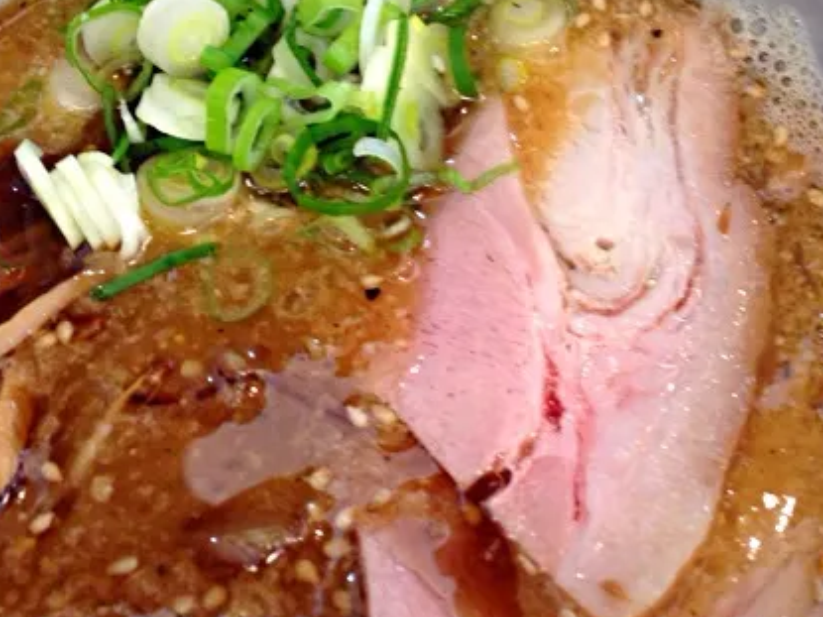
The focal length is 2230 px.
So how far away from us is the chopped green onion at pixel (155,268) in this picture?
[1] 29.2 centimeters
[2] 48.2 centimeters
1
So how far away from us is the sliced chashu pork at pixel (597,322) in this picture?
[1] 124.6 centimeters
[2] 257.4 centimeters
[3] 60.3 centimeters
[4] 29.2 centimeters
4
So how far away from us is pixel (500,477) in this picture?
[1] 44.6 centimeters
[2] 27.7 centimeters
2
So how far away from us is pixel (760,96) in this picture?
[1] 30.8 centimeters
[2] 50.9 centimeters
1
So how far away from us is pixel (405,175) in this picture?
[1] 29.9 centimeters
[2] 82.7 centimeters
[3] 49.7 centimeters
1
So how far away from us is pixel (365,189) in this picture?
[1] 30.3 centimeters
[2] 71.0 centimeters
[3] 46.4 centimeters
1
